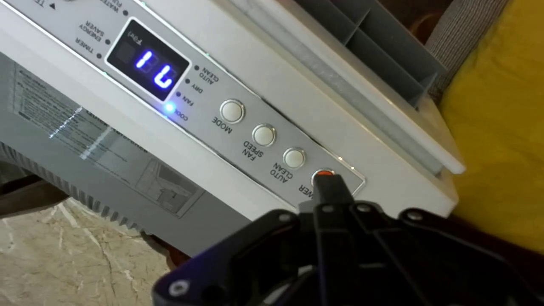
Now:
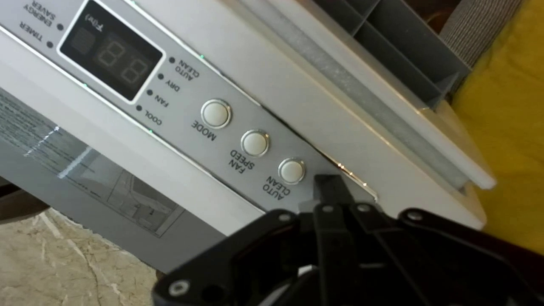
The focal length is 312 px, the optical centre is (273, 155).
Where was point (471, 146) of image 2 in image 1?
[447, 138]
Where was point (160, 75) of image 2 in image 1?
[186, 80]
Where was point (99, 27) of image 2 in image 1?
[139, 41]
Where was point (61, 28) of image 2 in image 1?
[108, 42]
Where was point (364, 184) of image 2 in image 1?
[352, 168]
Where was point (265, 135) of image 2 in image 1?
[272, 128]
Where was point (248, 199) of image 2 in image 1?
[258, 182]
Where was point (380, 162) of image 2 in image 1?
[367, 150]
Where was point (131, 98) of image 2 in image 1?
[163, 99]
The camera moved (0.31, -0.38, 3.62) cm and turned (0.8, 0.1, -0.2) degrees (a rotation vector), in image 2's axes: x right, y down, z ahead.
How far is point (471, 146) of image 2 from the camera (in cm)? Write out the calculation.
Match in image 1: (447, 138)
Lens distortion: small
Without the rotation = (447, 138) rotated by (-0.8, -0.1, 0.2) degrees = (446, 143)
Disparity in x = 446 - 471 = -25 px
Pixels from centre = 446 - 273 = 173 px
Depth = (focal length × move right - pixels from centre × move ahead) / disparity = (312 × 0.31 - 173 × 3.62) / (-25) = (96.72 - 626.26) / (-25) = -529.54 / (-25) = 21.2 cm
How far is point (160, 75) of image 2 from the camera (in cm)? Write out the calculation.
Match in image 1: (186, 80)
Lens distortion: small
Without the rotation = (186, 80) rotated by (-0.8, -0.1, 0.2) degrees = (186, 84)
Disparity in x = 186 - 160 = 26 px
Pixels from centre = 186 - 273 = -87 px
Depth = (focal length × move right - pixels from centre × move ahead) / disparity = (312 × 0.31 - (-87) × 3.62) / 26 = (96.72 - (-314.94)) / 26 = 411.66 / 26 = 15.8 cm
